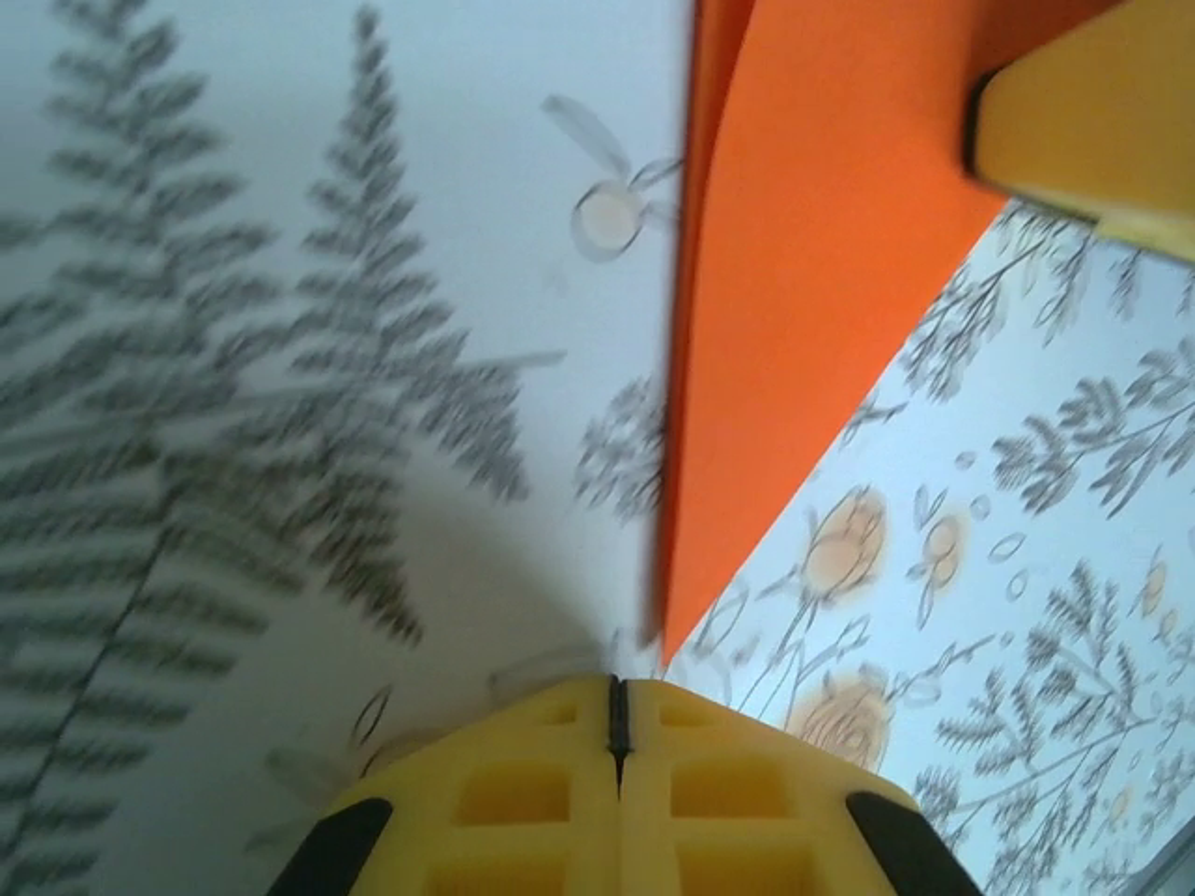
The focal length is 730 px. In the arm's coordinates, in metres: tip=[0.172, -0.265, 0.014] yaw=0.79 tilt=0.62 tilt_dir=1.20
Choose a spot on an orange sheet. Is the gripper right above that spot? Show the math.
Orange sheet: at (831, 206)
Going straight down, the gripper lands at: (605, 705)
Offset right in the picture ≈ 0.036 m
Offset up in the picture ≈ 0.064 m
Picture right, in the arm's axes = (cos(yaw), sin(yaw)) = (cos(0.79), sin(0.79)) = (0.704, 0.710)
Picture up, in the arm's axes = (-sin(yaw), cos(yaw)) = (-0.710, 0.704)
Move = offset right × picture right + offset up × picture up = 0.036 × (0.704, 0.710) + 0.064 × (-0.710, 0.704) = (-0.020, 0.071) m
New position = tip + move = (0.172, -0.265) + (-0.020, 0.071) = (0.152, -0.194) m
Length of the move = √((-0.020)² + 0.071²) = 0.074 m
Lined up (within 0.02 m)? 0.074 ≥ 0.02, so no
